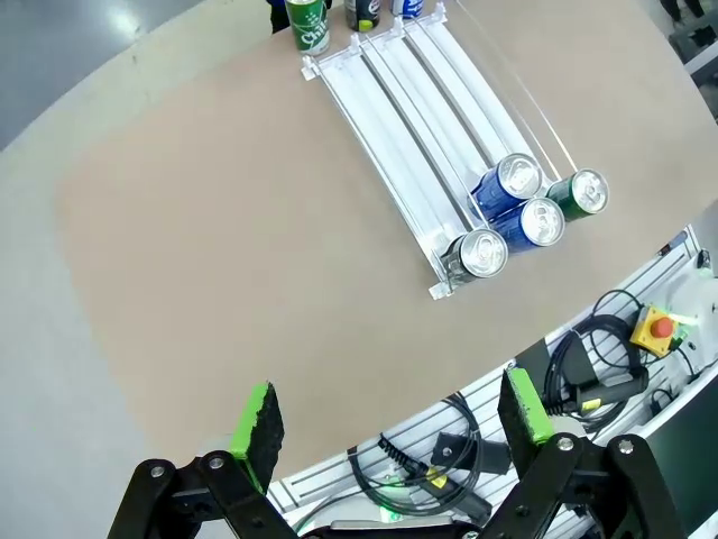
Prompt: The blue can at [512, 182] width? I need it in cm.
Response: Something like 4.7 cm.

Prompt: How far away from the viewer does the red button sit? I need it in cm.
Response: Maybe 57.7 cm.

Prompt: Tell me the distance between the red button at [662, 328] and the green can at [312, 21]. I need it in cm.
Response: It's about 74.7 cm.

